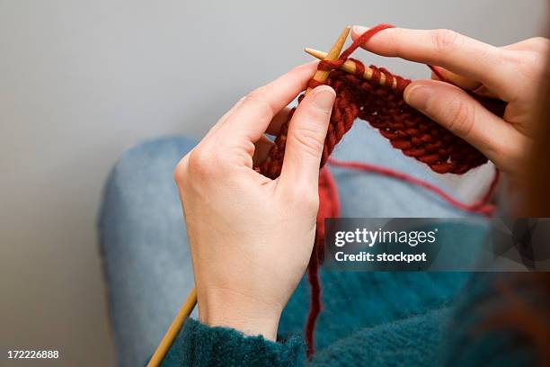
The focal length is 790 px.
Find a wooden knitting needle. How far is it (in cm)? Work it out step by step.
Location: (350, 67)
Edge pixels: (304, 49), (396, 85)
Apparent size = √((396 - 304)² + (85 - 49)²) = 99 px
Physical size ≈ 6.0 cm
Depth = focal length · physical size / apparent size = 790 · 6.0 / 99 = 47.9 cm
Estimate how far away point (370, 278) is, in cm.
60.4
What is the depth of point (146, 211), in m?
0.65
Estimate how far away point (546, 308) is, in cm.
30.1
